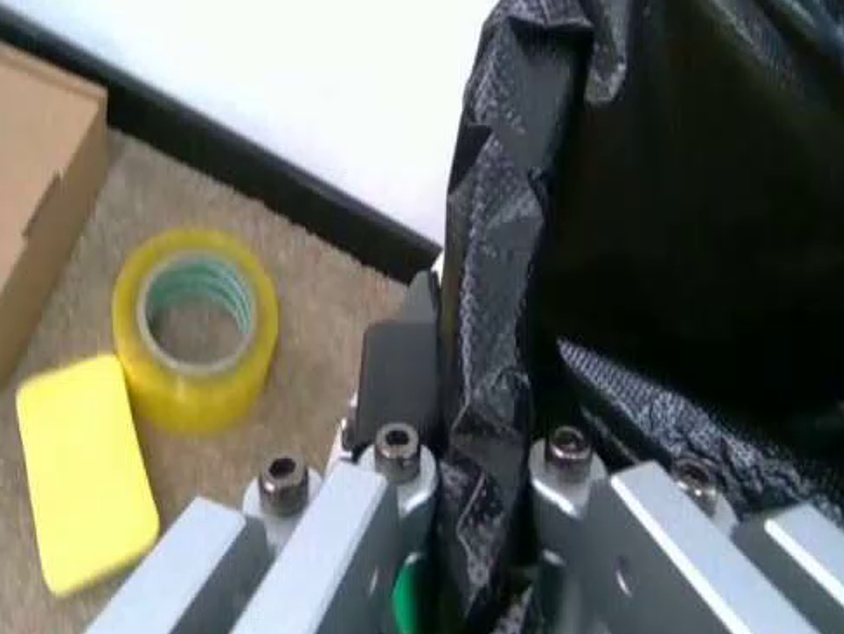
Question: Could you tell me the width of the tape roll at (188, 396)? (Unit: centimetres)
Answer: 11.7

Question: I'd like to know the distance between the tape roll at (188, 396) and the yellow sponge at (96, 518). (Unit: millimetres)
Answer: 82

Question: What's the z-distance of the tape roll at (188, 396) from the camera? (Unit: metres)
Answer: 0.404

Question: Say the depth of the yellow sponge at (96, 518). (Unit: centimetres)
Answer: 36.0

